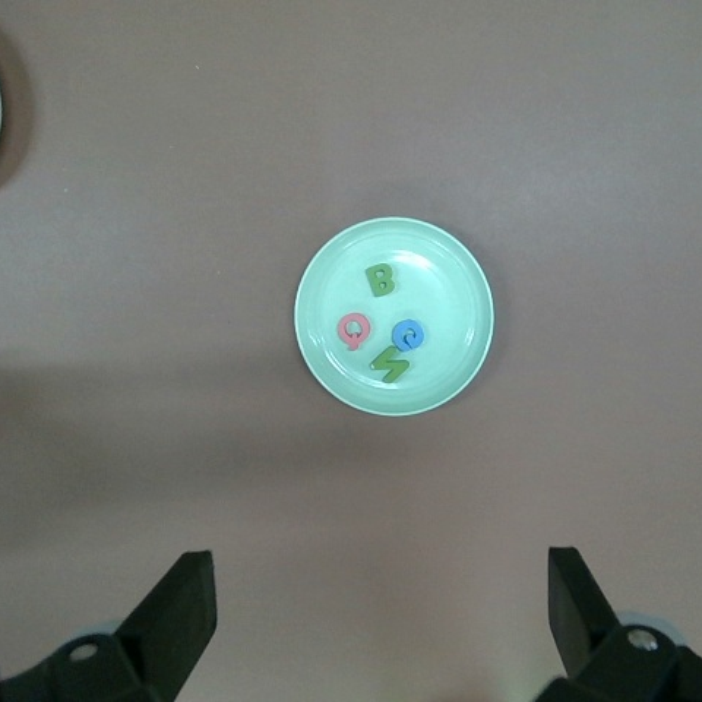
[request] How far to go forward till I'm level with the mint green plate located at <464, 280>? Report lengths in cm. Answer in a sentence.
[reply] Along where the gripper points, the separation between its tips and the mint green plate located at <464, 280> is 42.1 cm.
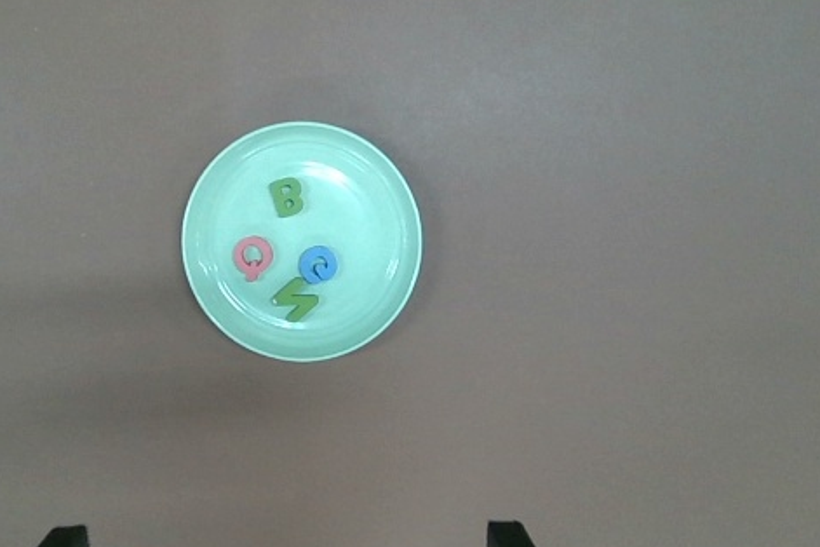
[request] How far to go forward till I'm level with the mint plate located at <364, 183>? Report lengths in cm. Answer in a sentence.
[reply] Along where the gripper points, the separation between its tips and the mint plate located at <364, 183> is 41.8 cm.
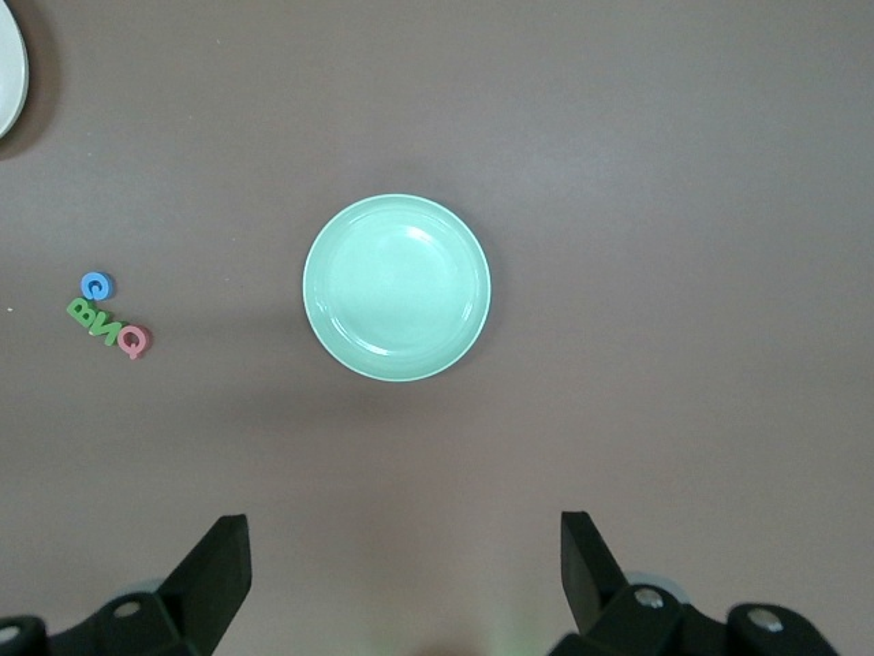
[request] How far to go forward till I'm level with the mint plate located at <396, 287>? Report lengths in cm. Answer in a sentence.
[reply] Along where the gripper points, the separation between its tips and the mint plate located at <396, 287> is 42.6 cm.
